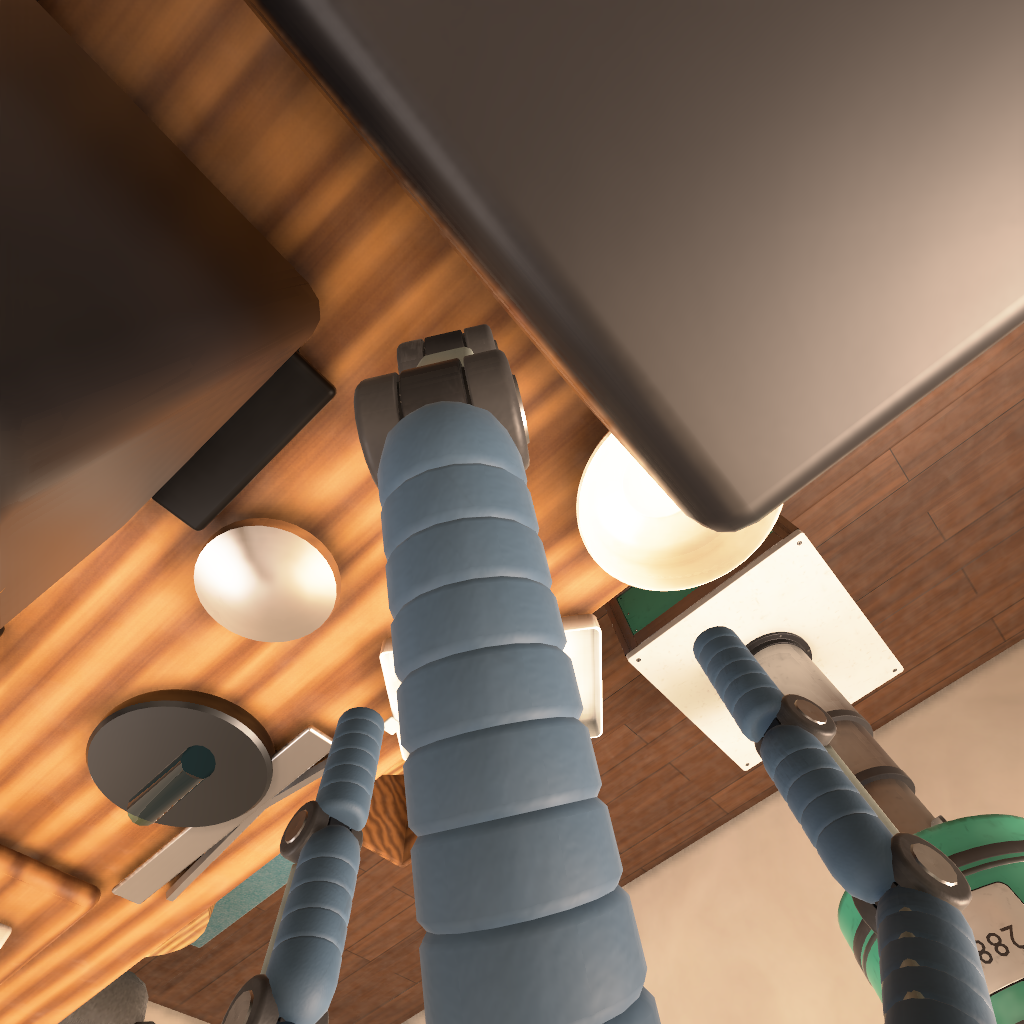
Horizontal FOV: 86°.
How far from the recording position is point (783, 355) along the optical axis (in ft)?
0.606

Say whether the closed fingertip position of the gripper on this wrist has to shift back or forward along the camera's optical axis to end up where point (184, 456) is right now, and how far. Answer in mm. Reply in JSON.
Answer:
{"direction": "forward", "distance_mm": 203}

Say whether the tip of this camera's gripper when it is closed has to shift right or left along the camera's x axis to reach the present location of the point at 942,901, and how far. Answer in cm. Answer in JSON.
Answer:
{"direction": "right", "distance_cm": 8.2}

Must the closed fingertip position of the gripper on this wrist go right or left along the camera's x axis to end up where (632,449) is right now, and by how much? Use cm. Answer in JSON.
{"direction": "right", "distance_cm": 4.6}

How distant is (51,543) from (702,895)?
2.345 m

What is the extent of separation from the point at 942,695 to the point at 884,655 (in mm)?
785

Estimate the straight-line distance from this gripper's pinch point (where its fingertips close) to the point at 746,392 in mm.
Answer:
106

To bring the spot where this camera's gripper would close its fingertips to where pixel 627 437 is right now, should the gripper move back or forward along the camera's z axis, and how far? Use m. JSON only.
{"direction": "forward", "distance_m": 0.032}

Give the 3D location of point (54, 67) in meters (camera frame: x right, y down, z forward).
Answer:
(-0.223, -0.216, 0.266)

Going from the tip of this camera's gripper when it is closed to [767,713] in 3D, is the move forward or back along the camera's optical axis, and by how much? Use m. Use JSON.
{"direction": "back", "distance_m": 0.022}

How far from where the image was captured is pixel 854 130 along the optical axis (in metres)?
0.159

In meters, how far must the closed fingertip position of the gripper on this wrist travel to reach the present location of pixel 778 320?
0.125

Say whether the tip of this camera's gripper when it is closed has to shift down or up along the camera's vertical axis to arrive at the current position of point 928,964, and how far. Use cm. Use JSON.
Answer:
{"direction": "down", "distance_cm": 5.1}

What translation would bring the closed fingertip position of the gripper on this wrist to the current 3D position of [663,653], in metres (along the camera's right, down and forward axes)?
(0.353, 0.304, 1.101)

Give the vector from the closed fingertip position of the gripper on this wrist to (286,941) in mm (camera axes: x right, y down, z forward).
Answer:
(-52, 69, -52)

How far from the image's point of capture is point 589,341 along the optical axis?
7.06 inches

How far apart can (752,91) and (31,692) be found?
0.736 meters

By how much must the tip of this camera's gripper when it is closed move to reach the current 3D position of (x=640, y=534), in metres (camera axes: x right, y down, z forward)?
(0.120, -0.006, 0.340)

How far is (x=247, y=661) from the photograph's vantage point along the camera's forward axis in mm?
551

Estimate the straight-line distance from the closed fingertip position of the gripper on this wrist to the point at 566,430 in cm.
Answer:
32.5
